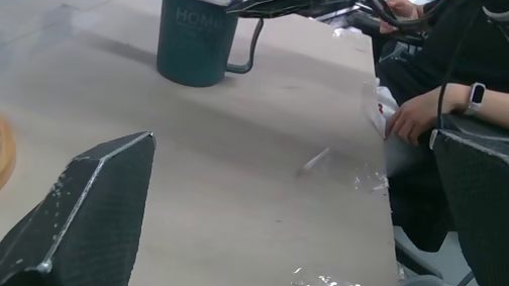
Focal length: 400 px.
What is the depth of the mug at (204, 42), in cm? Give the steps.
Real size ≈ 8.5 cm
Opposite edges: (195, 86), (213, 4)
Size in the image = √((213 - 195)² + (86 - 4)²) = 84 px
Depth = focal length × real size / size in the image = 400 × 8.5 / 84 = 40.5 cm
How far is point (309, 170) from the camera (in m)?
0.330
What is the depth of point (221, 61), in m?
0.409
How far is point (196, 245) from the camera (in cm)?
24.0
